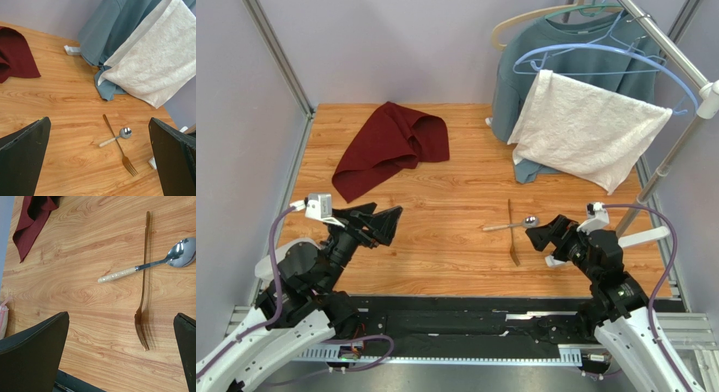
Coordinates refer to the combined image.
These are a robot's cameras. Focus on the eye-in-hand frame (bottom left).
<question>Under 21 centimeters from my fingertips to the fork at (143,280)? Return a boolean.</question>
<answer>true</answer>
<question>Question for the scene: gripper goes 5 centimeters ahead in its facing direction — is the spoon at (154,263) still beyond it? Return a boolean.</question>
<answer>true</answer>
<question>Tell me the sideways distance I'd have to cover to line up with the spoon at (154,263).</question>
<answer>right by 0.049 meters</answer>
